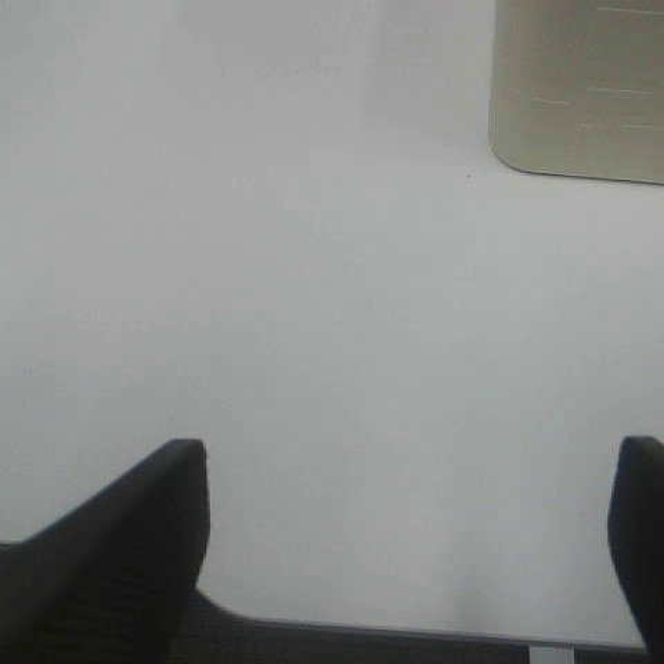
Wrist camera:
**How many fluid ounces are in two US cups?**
There are 16 US fluid ounces in two US cups.

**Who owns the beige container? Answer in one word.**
Unknown

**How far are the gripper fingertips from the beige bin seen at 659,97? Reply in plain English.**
Distance from the fingertips to the beige bin seen at 659,97: 33.9 cm.

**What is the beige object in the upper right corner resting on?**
It is resting on a white surface.

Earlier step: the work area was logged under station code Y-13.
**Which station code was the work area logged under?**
The work area was logged under station code Y-13.

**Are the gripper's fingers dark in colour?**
Yes, the gripper's fingers are dark.

